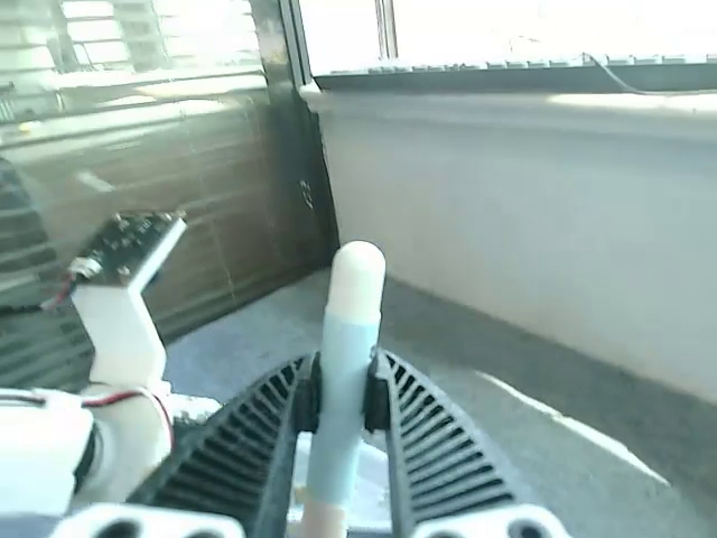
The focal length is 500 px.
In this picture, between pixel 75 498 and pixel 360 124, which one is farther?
pixel 360 124

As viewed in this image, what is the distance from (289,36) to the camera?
0.67 meters

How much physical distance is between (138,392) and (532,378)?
1.414 feet

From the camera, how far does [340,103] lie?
63.8cm

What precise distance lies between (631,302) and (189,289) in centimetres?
55.1

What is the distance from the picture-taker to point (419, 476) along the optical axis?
8.5 centimetres

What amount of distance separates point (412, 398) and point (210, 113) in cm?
63.8

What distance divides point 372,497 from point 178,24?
0.57 m

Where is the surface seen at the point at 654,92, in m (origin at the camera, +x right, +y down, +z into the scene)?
(0.211, -0.131, 0.376)

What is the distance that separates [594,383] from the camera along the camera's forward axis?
50.9cm

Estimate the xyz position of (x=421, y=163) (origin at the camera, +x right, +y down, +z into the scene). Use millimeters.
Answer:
(62, -130, 614)

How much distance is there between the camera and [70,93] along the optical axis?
56.1 cm

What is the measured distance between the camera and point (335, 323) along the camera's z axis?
117 mm

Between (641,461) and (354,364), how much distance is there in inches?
15.92

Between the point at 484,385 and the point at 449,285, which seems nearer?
the point at 484,385

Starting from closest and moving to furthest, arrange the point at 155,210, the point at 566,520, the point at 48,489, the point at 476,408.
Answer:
the point at 48,489, the point at 566,520, the point at 476,408, the point at 155,210

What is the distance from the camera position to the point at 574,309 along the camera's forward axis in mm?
539

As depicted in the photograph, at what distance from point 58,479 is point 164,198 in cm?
55.0

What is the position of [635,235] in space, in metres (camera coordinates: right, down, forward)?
(0.238, -0.030, 0.456)

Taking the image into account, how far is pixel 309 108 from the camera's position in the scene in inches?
27.84

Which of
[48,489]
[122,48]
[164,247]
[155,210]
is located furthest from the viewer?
[155,210]

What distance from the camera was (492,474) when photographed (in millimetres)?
84

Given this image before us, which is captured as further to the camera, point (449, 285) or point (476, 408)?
point (449, 285)
